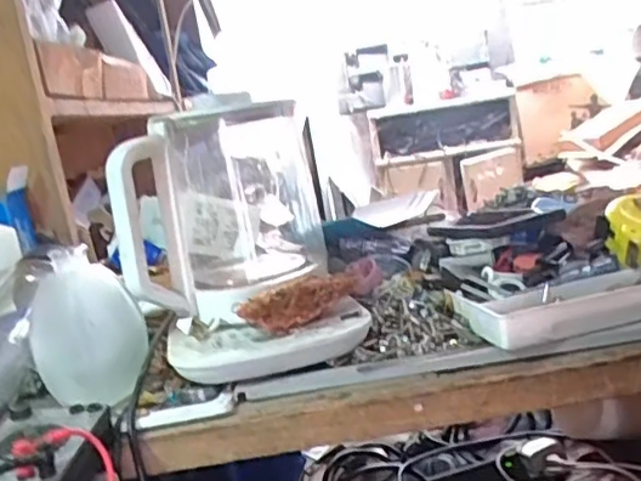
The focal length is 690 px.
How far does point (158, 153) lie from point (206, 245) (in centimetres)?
18.1

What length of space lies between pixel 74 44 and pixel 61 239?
327 millimetres

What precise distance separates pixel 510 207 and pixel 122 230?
47.1cm

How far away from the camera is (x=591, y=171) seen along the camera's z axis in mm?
2654

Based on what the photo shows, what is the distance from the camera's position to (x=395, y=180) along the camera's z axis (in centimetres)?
260.3

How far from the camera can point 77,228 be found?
1.031m

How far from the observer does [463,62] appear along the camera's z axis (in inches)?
97.90

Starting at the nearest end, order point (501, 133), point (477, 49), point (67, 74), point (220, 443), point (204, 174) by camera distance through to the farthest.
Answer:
point (220, 443) < point (204, 174) < point (67, 74) < point (477, 49) < point (501, 133)

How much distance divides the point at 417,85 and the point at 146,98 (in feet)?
4.301

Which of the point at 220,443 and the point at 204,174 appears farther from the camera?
the point at 204,174

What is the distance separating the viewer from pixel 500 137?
2.709 m

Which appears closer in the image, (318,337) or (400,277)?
(318,337)

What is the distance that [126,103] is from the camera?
1.332 m

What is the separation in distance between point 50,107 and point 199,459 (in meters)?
0.710

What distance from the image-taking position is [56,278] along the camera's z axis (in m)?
0.550

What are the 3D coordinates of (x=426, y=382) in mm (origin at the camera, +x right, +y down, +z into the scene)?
(79, 105, 507)

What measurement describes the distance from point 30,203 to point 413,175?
178.7 cm

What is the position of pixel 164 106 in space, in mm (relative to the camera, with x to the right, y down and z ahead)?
(-351, -301, 1542)

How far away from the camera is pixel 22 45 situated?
0.958 m

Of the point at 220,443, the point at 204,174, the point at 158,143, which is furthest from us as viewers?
the point at 204,174

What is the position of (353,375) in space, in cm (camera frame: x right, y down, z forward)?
(2.5, 10.3, 52.2)

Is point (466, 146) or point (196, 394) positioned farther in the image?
point (466, 146)

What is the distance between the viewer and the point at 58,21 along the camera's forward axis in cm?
107.4
